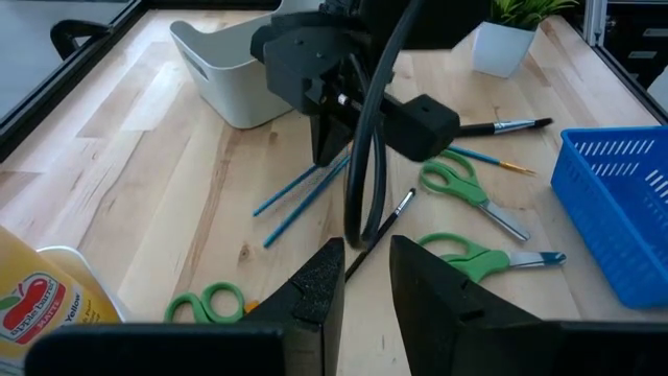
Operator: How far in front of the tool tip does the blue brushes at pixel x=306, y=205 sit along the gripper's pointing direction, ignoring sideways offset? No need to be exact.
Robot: 0.19 m from the fingertips.
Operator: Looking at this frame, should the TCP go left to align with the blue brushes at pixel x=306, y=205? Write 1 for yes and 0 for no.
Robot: 1
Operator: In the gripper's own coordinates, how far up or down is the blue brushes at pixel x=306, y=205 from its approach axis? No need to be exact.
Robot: Shift 0.06 m down.
